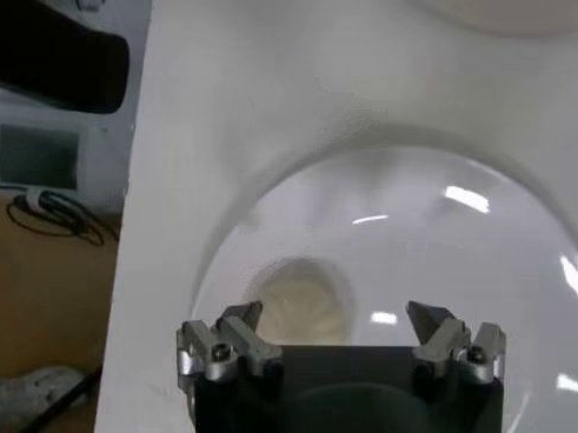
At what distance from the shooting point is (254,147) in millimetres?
318

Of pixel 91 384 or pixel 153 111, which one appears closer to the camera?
pixel 153 111

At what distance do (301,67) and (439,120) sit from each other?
122 millimetres

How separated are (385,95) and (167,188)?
194 millimetres

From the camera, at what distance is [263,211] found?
0.964 feet

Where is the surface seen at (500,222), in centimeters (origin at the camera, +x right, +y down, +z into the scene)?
(16.7, 0.5, 29.0)

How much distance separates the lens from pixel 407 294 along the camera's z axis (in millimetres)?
305

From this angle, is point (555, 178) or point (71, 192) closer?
point (555, 178)

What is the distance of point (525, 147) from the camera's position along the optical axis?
1.005ft

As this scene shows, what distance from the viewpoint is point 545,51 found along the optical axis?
0.308 metres

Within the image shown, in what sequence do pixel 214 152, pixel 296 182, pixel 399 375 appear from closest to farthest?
pixel 399 375
pixel 296 182
pixel 214 152

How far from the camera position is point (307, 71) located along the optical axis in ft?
1.041

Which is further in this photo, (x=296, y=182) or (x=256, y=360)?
(x=296, y=182)

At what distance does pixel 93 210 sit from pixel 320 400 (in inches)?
34.25

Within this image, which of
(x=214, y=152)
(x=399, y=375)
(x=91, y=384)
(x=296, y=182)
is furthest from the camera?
(x=91, y=384)

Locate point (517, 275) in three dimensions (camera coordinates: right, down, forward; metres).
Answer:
(0.184, 0.048, 0.295)

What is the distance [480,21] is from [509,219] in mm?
166

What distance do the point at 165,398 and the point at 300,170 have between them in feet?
0.698

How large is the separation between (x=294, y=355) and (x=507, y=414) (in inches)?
9.54

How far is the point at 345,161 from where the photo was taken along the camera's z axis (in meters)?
0.287

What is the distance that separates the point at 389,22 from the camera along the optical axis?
31.5 centimetres

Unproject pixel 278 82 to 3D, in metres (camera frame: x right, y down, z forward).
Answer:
(-0.008, -0.110, 0.318)

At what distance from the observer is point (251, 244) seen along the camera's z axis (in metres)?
0.298
